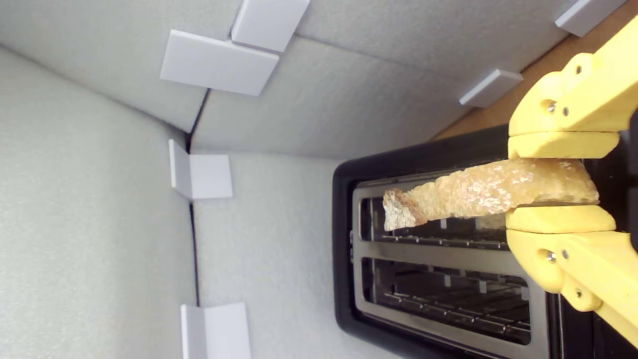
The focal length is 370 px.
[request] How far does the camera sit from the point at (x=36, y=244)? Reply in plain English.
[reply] The point at (x=36, y=244) is at a depth of 34.5 cm.
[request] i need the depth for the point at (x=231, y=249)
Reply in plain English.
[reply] The camera's distance to the point at (x=231, y=249) comes out to 58.6 cm.
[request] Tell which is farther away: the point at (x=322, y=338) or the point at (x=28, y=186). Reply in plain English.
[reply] Between the point at (x=322, y=338) and the point at (x=28, y=186), the object deeper in the scene is the point at (x=322, y=338).
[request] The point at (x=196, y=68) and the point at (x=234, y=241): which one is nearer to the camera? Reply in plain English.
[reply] Of the two, the point at (x=196, y=68) and the point at (x=234, y=241), the one nearest the camera is the point at (x=196, y=68).
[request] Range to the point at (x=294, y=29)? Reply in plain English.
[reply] The point at (x=294, y=29) appears at a camera distance of 46.1 cm.
